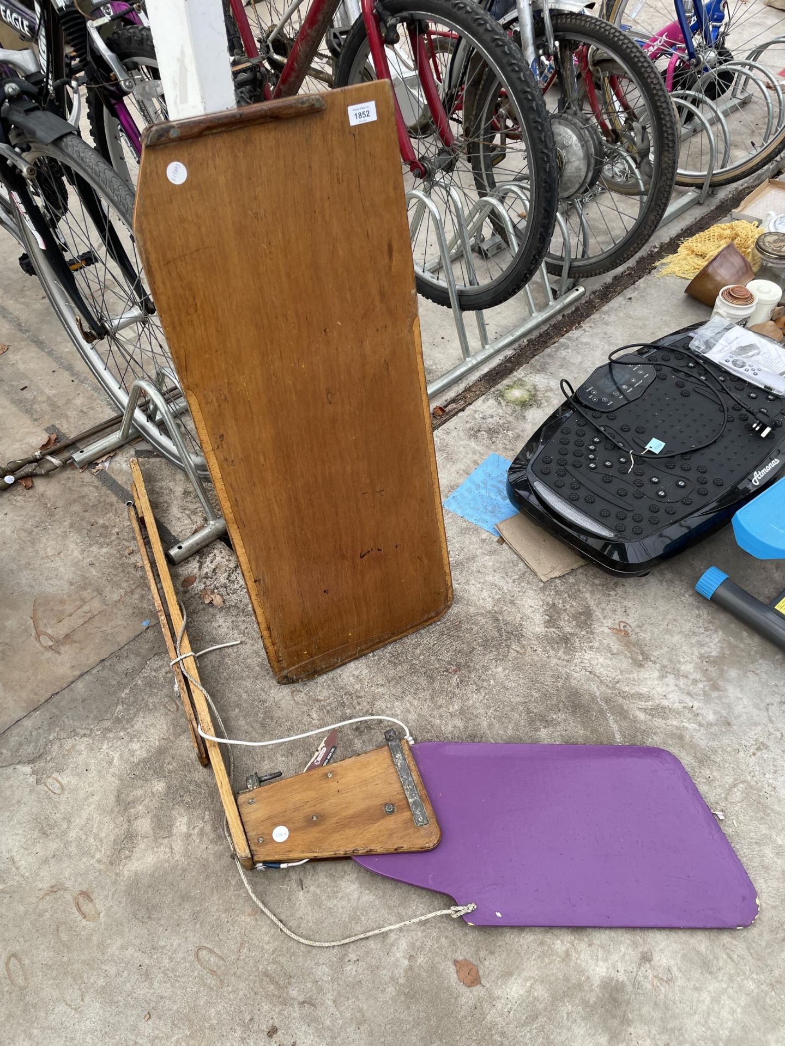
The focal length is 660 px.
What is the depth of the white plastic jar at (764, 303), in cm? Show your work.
Edges: (755, 278), (755, 324)
Physical size ≈ 17.0 cm
Size in pixels = 324 - 278 = 46 px
Distance from the camera = focal length * physical size / size in pixels = 660 * 17.0 / 46 = 243.9 cm
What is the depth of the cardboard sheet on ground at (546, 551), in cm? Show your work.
Edges: (503, 520), (566, 573)
Physical size ≈ 25.2 cm
Size in pixels = sqrt((566 - 503)^2 + (573 - 520)^2) = 82 px
Distance from the camera = focal length * physical size / size in pixels = 660 * 25.2 / 82 = 202.8 cm
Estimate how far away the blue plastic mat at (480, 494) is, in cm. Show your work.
Edges: (507, 459), (460, 516)
Physical size ≈ 24.9 cm
Size in pixels = sqrt((507 - 460)^2 + (516 - 459)^2) = 74 px
Distance from the camera = focal length * physical size / size in pixels = 660 * 24.9 / 74 = 222.1 cm
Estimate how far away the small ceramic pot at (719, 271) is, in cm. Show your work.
Edges: (694, 299), (743, 255)
Physical size ≈ 26.6 cm
Size in pixels = sqrt((743 - 694)^2 + (299 - 255)^2) = 66 px
Distance from the camera = focal length * physical size / size in pixels = 660 * 26.6 / 66 = 266.0 cm
